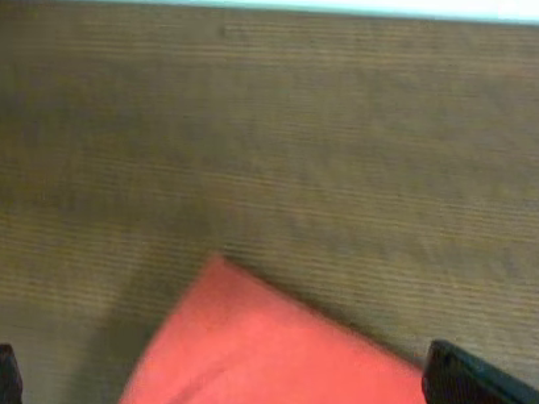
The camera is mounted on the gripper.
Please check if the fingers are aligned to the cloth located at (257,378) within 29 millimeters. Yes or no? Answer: no
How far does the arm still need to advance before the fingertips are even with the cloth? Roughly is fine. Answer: 47 millimeters
